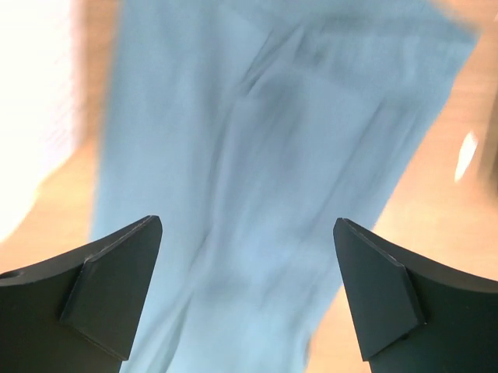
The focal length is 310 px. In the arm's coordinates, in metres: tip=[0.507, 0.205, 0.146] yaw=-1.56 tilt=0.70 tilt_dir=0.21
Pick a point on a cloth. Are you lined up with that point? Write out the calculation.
Cloth: pixel (267, 120)
Where the gripper would land if lowered straight down: (268, 182)
Gap right in the picture ≈ 0.000 m
Gap up in the picture ≈ 0.051 m
Picture right, in the arm's axes = (cos(yaw), sin(yaw)) = (cos(-1.56), sin(-1.56)) = (0.011, -1.000)
Picture up, in the arm's axes = (-sin(yaw), cos(yaw)) = (1.000, 0.011)
Move = gap right × picture right + gap up × picture up = 0.000 × (0.011, -1.000) + 0.051 × (1.000, 0.011) = (0.051, 0.001) m
Goal = tip + move = (0.507, 0.205) + (0.051, 0.001) = (0.558, 0.206) m
Distance to move = √(0.051² + 0.001²) = 0.051 m
Lined up (within 0.02 m)? 0.051 ≥ 0.02, so no
